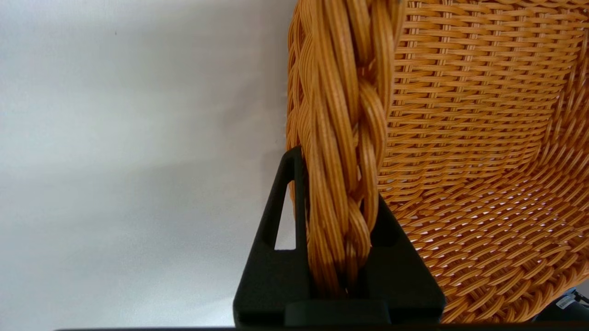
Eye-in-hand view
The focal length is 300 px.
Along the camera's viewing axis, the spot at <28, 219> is 126 mm out.
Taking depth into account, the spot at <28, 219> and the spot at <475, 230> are 231 mm apart.
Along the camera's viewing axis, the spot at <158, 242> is 155 mm out.
